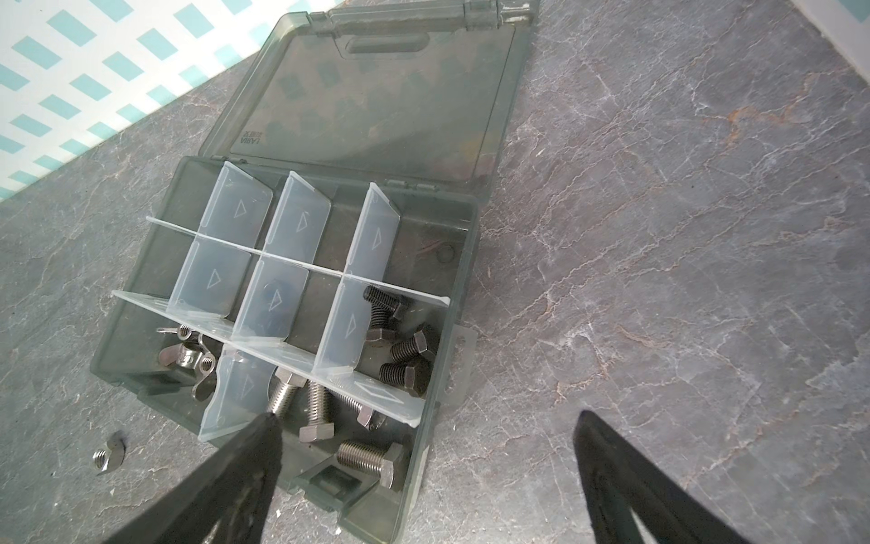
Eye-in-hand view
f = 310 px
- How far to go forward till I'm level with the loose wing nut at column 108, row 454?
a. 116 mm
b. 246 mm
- a. 116 mm
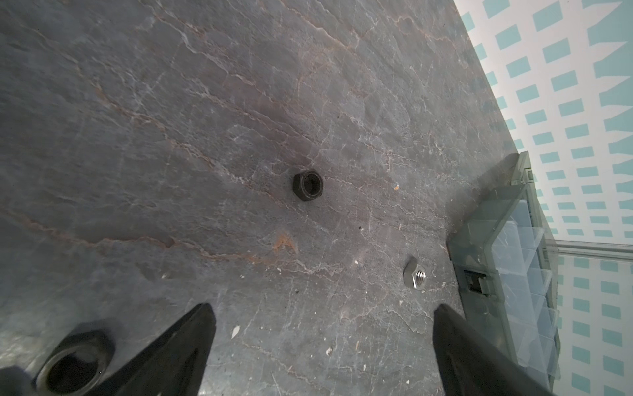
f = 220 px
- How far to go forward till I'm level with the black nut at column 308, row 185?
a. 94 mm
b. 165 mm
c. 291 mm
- a. 94 mm
